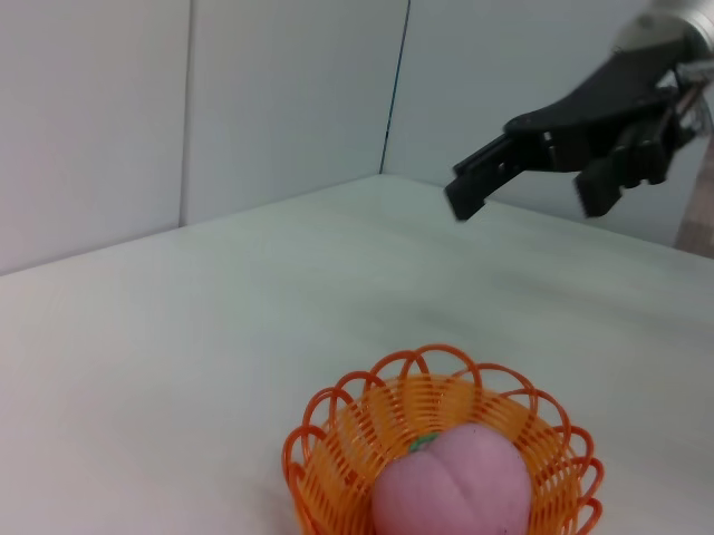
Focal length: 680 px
At what distance from the camera does the point at column 129, row 76 appear? I need it in cm. Number only.
50.1
Identify the one closer to the camera: the point at column 31, row 381 or the basket seen at column 324, row 434.
basket seen at column 324, row 434
In this picture, how far from the camera is the peach seen at column 452, row 489? I need it in cm. Number only.
25.5
